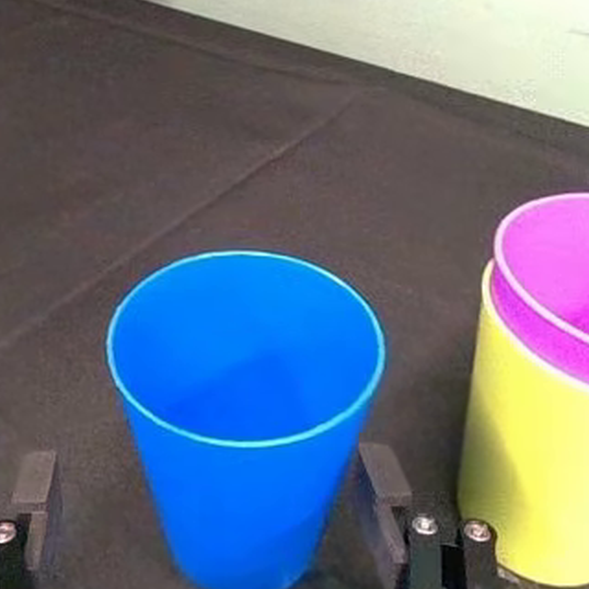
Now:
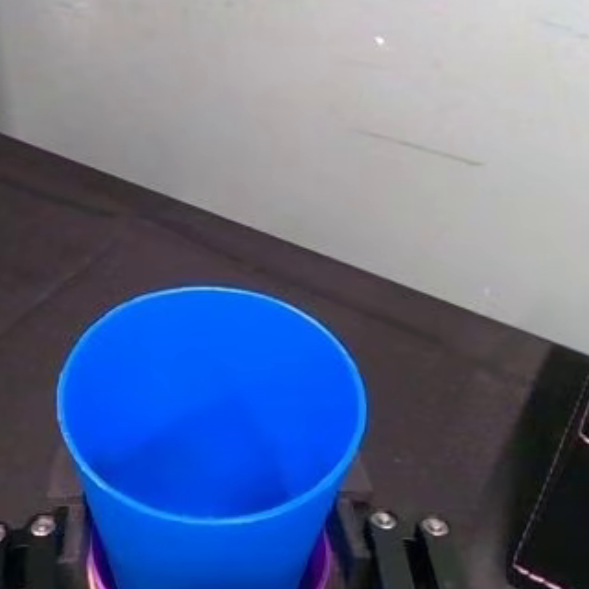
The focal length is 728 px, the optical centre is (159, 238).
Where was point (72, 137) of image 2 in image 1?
hidden
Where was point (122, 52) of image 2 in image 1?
out of view
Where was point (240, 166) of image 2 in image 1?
[429, 78]
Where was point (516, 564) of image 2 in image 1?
out of view
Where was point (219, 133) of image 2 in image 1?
[409, 42]
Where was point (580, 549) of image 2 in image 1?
out of view
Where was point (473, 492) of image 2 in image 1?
out of view
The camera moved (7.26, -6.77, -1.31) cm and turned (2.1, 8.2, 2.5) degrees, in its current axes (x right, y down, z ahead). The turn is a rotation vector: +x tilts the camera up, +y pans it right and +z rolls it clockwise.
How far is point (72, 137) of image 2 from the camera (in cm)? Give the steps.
In image 1: hidden, so can't triangulate
Depth ≈ 93.7 cm
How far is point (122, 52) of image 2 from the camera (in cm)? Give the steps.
In image 1: out of view, so can't triangulate
Depth ≈ 81.8 cm
